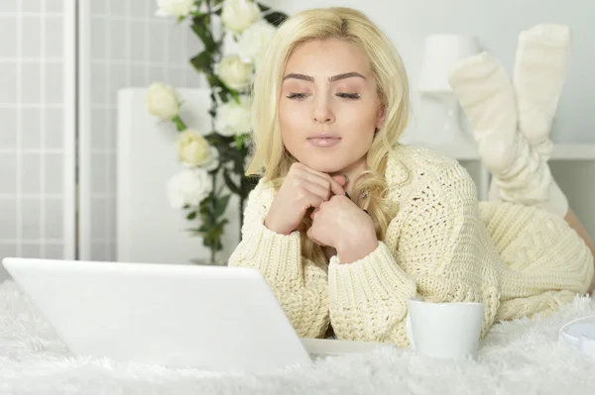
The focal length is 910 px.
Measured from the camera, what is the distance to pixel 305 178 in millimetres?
1532

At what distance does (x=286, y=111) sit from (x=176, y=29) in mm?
1892

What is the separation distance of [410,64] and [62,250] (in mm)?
1571

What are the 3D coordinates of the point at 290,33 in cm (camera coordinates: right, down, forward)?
(-1, -29, 158)

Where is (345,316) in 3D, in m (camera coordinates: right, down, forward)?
(0.08, 0.19, 1.43)

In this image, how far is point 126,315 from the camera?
1.05m

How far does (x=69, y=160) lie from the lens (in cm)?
316

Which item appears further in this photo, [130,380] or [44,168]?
[44,168]

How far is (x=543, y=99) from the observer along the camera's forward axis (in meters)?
2.34

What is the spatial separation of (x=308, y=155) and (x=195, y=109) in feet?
5.17

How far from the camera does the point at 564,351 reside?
3.80 ft

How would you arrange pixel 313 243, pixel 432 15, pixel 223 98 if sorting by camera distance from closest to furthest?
pixel 313 243
pixel 223 98
pixel 432 15

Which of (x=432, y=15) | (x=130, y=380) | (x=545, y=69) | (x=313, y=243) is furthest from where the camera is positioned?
(x=432, y=15)

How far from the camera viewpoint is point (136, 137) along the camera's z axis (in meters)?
3.06

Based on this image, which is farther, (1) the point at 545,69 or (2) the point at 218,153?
(2) the point at 218,153

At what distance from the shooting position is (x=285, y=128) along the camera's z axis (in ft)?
5.18

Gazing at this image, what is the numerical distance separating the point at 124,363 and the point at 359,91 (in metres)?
0.66

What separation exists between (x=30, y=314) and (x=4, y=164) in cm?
172

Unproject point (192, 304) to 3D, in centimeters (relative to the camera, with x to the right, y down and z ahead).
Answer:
(-12, 12, 101)

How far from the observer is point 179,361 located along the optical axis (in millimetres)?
1103

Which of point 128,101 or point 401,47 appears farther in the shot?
point 401,47

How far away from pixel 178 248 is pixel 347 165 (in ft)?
5.24

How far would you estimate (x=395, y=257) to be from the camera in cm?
155
